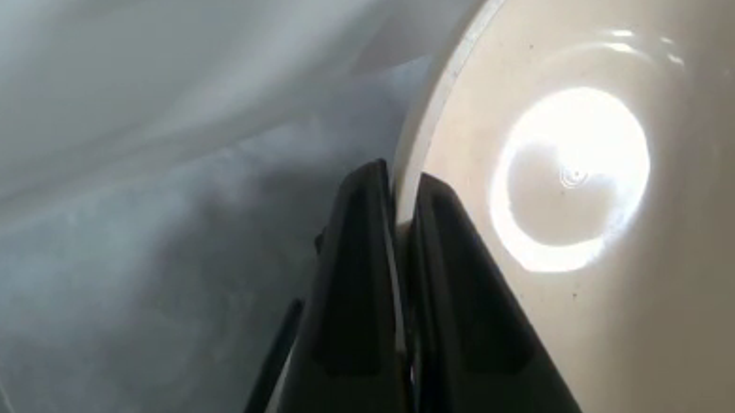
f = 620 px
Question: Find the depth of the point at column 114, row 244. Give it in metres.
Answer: 0.670 metres

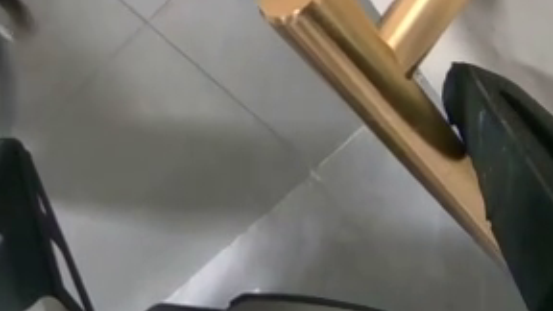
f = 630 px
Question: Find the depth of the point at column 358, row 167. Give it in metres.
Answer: 0.897 metres

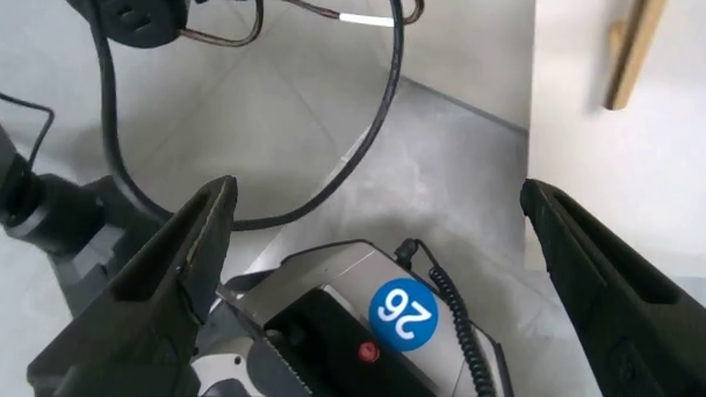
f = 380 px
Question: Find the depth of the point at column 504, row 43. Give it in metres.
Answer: 0.536 metres

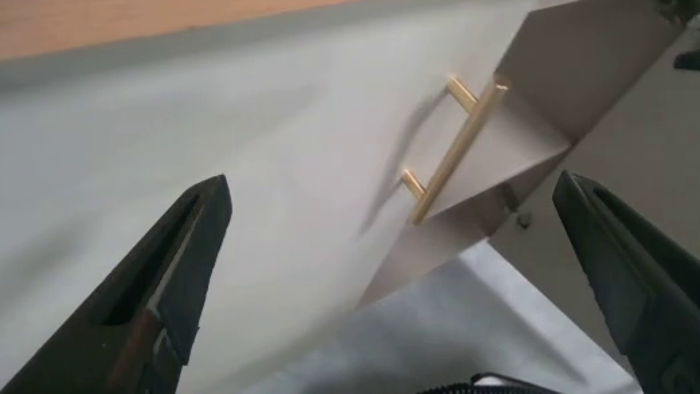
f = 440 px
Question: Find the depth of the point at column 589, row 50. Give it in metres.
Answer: 0.603 metres

